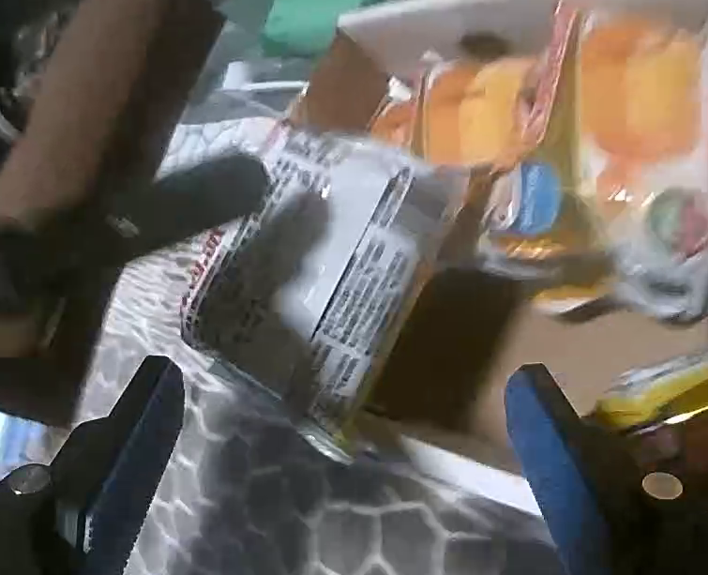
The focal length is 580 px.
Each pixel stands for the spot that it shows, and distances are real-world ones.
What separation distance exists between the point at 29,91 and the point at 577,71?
0.923 metres

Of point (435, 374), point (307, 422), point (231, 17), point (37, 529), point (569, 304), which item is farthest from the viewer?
point (231, 17)

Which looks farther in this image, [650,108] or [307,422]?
[307,422]

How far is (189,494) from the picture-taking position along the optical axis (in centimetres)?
32.1

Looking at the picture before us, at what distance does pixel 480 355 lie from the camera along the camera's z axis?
0.757 feet

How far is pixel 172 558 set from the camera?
315 mm

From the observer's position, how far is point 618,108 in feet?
0.470

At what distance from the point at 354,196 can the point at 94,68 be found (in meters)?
0.830

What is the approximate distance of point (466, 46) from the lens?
9.32 inches

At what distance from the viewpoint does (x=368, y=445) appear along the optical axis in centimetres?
17.9

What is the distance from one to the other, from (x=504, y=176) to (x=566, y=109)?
0.029m

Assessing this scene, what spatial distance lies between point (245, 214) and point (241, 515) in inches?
8.19

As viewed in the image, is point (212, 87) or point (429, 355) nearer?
point (429, 355)

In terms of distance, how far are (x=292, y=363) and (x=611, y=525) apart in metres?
0.105

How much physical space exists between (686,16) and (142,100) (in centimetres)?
86.0

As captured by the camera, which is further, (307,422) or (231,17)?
(231,17)

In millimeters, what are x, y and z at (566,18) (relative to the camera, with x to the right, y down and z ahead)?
(71, -86, 164)

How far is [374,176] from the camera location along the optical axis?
0.160 metres

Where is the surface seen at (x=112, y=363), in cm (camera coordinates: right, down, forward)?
(-18.8, 6.4, 42.5)

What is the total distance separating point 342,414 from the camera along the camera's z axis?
0.163 metres

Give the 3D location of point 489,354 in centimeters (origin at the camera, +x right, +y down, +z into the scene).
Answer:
(5.5, 2.8, 22.8)

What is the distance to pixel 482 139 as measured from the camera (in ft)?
0.600

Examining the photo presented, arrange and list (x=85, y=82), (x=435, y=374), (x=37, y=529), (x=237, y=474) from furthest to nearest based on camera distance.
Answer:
(x=85, y=82) > (x=237, y=474) > (x=435, y=374) > (x=37, y=529)
